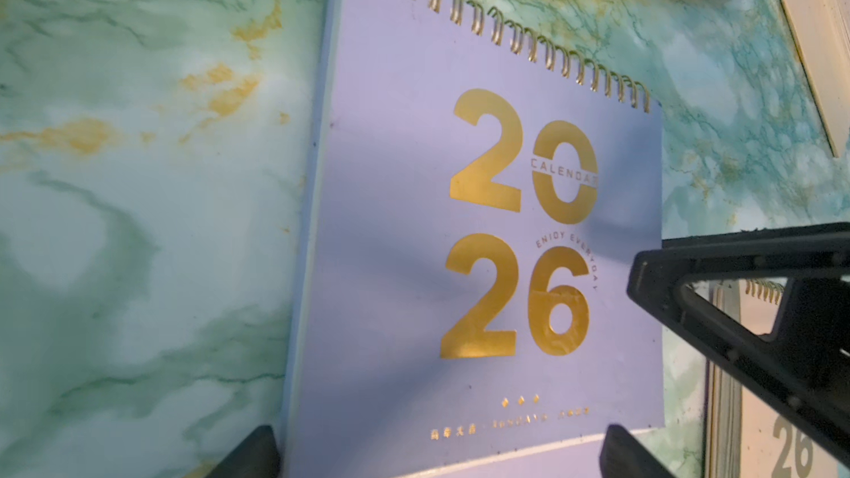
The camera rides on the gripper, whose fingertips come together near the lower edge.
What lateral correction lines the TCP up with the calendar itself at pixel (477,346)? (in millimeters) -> 15 to the right
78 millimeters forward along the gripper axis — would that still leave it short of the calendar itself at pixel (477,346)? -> No
